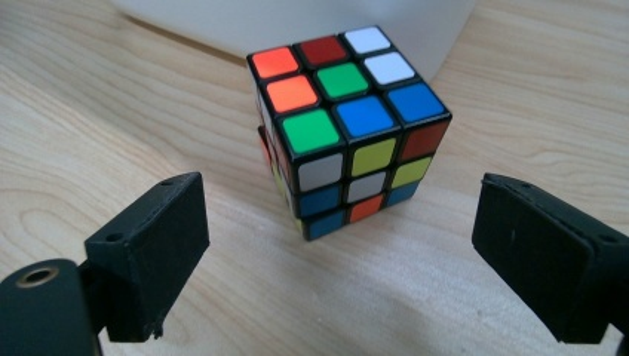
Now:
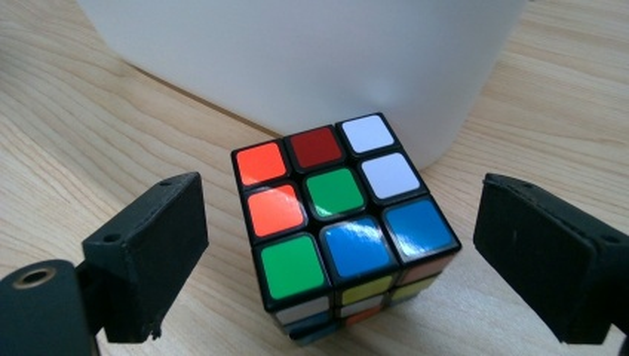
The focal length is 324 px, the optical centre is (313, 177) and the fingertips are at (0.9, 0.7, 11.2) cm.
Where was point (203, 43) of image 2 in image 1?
out of view
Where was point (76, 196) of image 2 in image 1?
[84, 130]
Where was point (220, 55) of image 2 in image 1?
out of view
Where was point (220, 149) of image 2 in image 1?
[222, 88]
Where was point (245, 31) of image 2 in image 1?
out of view
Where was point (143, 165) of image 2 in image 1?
[148, 103]
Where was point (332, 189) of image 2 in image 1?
[340, 78]
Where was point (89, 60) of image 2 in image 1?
[84, 14]
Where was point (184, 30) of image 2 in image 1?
out of view
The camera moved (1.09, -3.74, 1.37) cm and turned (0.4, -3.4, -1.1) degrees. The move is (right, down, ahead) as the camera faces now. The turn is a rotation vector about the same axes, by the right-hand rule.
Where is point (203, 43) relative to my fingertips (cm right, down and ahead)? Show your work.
In image 1: out of view, so can't triangulate
Depth ≈ 14.6 cm
Right of the camera = (x - centre x) · depth / focal length = (203 - 313) · 14.6 / 324 = -5.0 cm
Down from the camera = (y - centre y) · depth / focal length = (43 - 177) · 14.6 / 324 = -6.0 cm
Offset = (right, down, depth) - fingertips = (-5.0, -6.0, 14.6) - (0.9, 0.7, 11.2) = (-5.9, -6.7, 3.4) cm
Between the fingers? no
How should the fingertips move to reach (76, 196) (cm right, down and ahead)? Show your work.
In image 1: (84, 130)
Lens distortion: small
With the camera's turn undone = (84, 130) rotated by (-0.4, 3.4, 1.1) degrees = (113, 130)
Parallax in y = 130 - 196 = -66 px
Pixels from centre = 130 - 177 = -47 px
Depth = (focal length · move down - pixels from centre · move ahead) / parallax = (324 · (-3.74) - (-47) · 1.37) / (-66) = (-1211.76 - (-64.39)) / (-66) = -1147.37 / (-66) = 17.4 cm
Right of the camera ≈ -12.9 cm
Down from the camera ≈ 1.0 cm
Offset = (right, down, depth) - fingertips = (-12.9, 1.0, 17.4) - (0.9, 0.7, 11.2) = (-13.8, 0.3, 6.2) cm
Between the fingers? no
